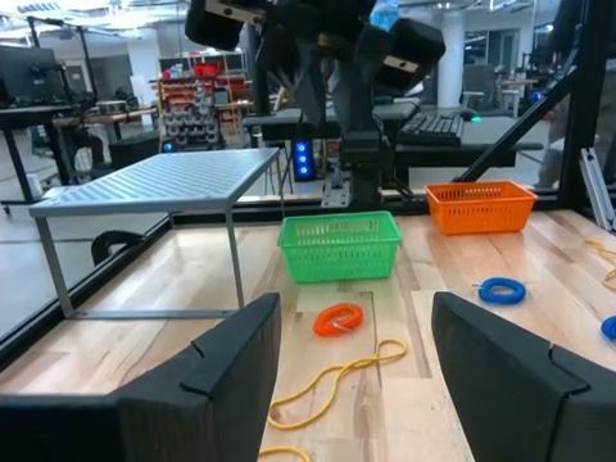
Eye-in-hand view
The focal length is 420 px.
What's the 3D distance the point at (149, 54) to the point at (445, 352)?
(a) 204.9 centimeters
(b) 447.3 centimeters
(b)
Can you tell how far the point at (149, 54) is from the camera?
(a) 572.6 centimeters
(b) 188.1 centimeters
(c) 272.6 centimeters
(d) 395.1 centimeters
(d)
Identify the one closer to the camera: the point at (227, 399) or the point at (217, 85).
(a) the point at (227, 399)
(b) the point at (217, 85)
(a)
Range to the point at (445, 352)?
(a) 9.6 centimeters
(b) 3.6 centimeters
(c) 5.9 centimeters
(a)
depth from camera for the point at (90, 26)
(a) 232.6 centimeters
(b) 143.8 centimeters
(c) 608.3 centimeters
(d) 376.1 centimeters
(d)
Is the separation between the point at (195, 267) and the camera under 30 centimeters?
(a) No
(b) Yes
(a)
